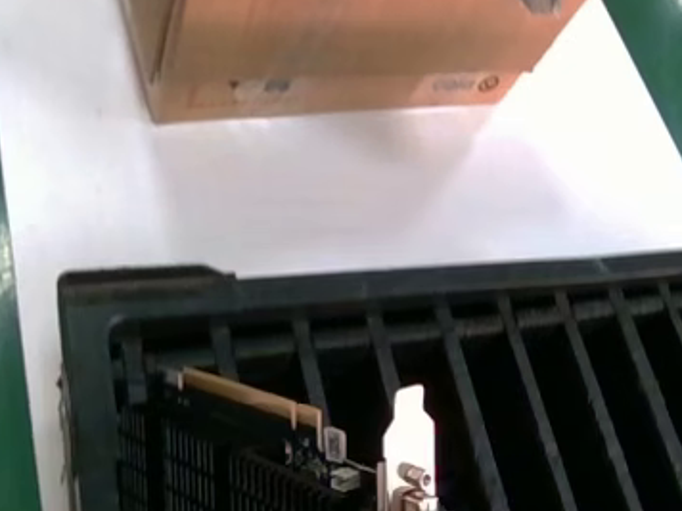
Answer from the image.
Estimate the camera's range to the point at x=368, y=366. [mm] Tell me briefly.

The distance between the lens and the point at x=368, y=366 is 376 mm.

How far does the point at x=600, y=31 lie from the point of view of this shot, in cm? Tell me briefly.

The z-distance from the camera to the point at x=600, y=31 is 76.3 cm.

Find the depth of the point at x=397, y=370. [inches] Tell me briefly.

The point at x=397, y=370 sits 15.4 in from the camera.

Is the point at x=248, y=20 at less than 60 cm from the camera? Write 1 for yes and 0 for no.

1

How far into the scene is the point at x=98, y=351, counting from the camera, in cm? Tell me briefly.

The z-distance from the camera to the point at x=98, y=351 is 29.8 cm.

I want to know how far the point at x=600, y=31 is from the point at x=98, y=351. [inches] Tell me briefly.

The real-world distance between the point at x=600, y=31 and the point at x=98, y=351 is approximately 25.5 in.

